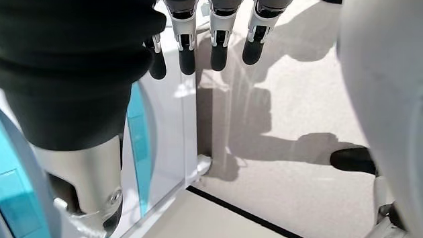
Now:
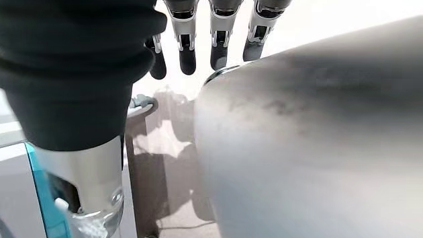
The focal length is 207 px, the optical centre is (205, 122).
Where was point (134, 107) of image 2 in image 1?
[206, 16]
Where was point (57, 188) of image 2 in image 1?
on the gripper
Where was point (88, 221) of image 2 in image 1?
on the gripper
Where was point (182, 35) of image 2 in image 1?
on the gripper
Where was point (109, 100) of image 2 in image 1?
on the gripper
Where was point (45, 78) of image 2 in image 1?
on the gripper
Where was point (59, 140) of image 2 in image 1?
on the gripper
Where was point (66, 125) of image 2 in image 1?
on the gripper
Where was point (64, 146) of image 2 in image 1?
on the gripper
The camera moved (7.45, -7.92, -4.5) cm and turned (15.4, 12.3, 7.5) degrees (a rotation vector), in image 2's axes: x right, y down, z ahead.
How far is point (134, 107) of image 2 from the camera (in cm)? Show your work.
Same point in image 1: (206, 16)
Lens distortion: small
With the camera's turn undone = (206, 16) rotated by (-15.4, -12.3, -7.5) degrees = (153, 81)
Disparity in y = 81 - 107 = -26 px
Pixels from centre = 81 - 122 = -41 px
Depth = (focal length × move down - pixels from centre × move ahead) / disparity = (207 × (-7.92) - (-41) × (-4.5)) / (-26) = (-1639.44 - 184.5) / (-26) = -1823.94 / (-26) = 70.2 cm
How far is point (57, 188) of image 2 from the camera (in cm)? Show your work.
Same point in image 1: it moves with the camera, so can't triangulate
Depth by eye ≈ 6.2 cm
